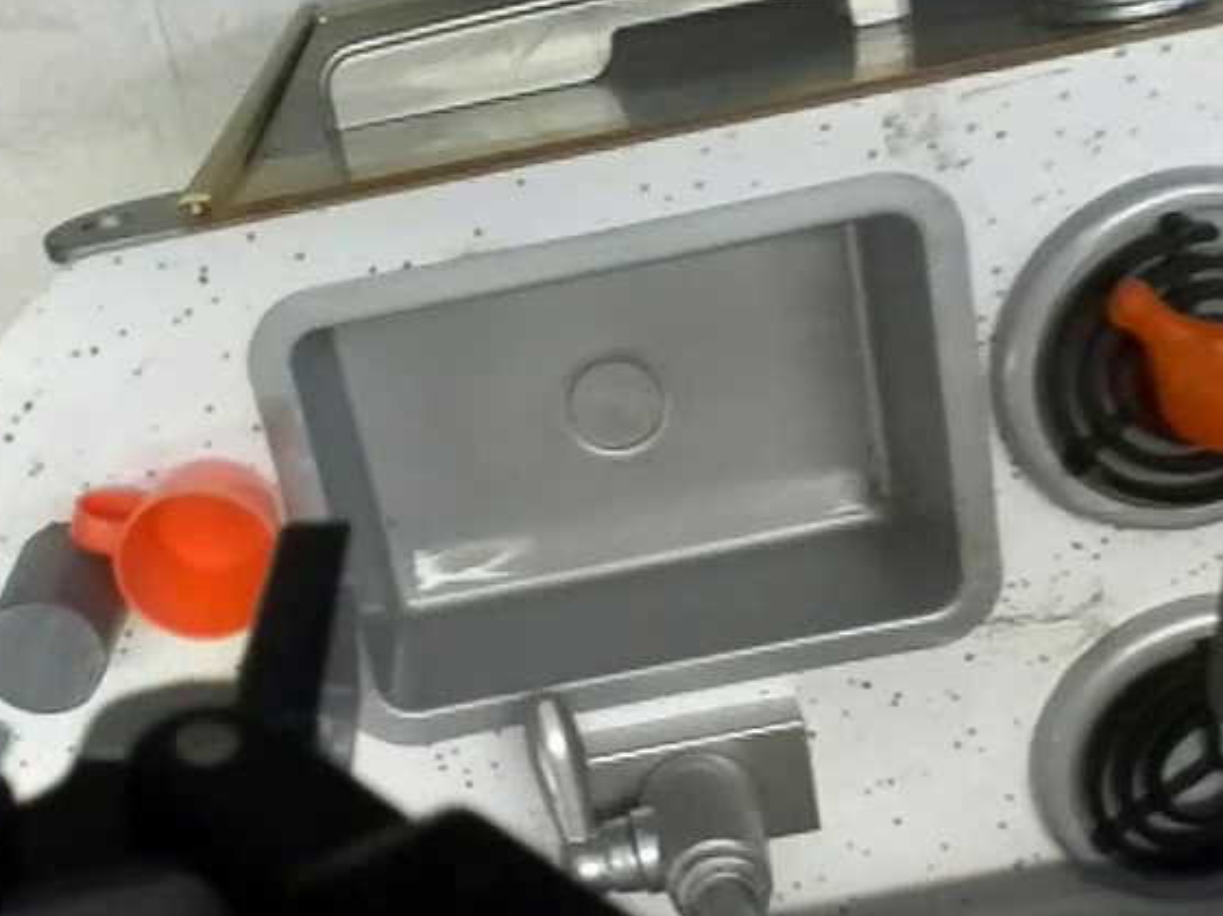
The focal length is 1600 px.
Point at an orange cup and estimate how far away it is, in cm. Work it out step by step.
Pixel: (182, 531)
Edges: (148, 619), (191, 462)
Apparent span = sqrt((191 - 148)**2 + (619 - 462)**2) = 163 px
True span ~ 5.5 cm
Depth = focal length * true span / apparent span = 1600 * 5.5 / 163 = 54.0 cm
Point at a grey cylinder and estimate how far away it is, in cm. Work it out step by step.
Pixel: (55, 624)
Edges: (17, 704), (89, 555)
Apparent span = sqrt((89 - 17)**2 + (704 - 555)**2) = 165 px
True span ~ 5.6 cm
Depth = focal length * true span / apparent span = 1600 * 5.6 / 165 = 54.3 cm
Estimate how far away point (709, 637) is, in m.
0.614
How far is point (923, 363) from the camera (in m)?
0.570
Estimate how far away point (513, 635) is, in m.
0.636
